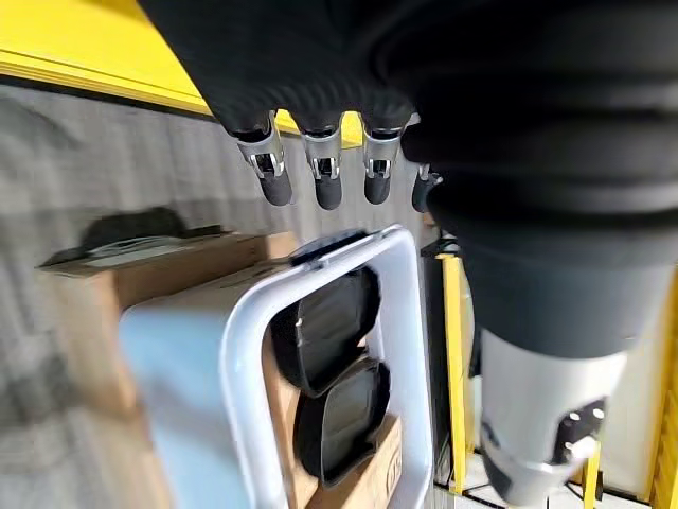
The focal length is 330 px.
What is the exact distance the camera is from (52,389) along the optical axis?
44.7cm

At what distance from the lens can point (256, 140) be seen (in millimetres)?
127

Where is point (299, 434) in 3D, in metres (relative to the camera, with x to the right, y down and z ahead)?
(-0.052, 0.177, 0.367)

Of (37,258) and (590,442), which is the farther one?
(37,258)

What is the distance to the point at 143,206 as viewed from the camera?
0.530 meters

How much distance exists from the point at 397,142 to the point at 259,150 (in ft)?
0.196

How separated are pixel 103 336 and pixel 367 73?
0.428 m

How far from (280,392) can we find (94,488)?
0.382m

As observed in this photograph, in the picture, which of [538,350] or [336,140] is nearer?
[538,350]

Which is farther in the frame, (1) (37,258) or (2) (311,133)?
(1) (37,258)

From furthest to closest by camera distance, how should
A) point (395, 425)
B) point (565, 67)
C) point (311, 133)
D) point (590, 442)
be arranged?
point (395, 425) > point (311, 133) > point (590, 442) > point (565, 67)

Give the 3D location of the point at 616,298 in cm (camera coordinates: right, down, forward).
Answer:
(4.3, 0.4, 5.4)

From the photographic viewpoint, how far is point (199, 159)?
60.2 cm

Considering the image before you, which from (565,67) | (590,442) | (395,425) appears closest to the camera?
(565,67)

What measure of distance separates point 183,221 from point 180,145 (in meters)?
0.129

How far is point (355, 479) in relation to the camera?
44.8 cm

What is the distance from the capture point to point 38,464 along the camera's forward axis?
439 mm

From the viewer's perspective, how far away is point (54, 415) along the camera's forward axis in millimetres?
449

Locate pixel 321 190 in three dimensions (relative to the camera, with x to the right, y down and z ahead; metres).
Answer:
(-0.014, -0.047, 0.187)

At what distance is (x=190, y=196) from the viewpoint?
59.0 cm

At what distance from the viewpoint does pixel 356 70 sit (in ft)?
0.222

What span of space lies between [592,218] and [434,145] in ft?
0.094
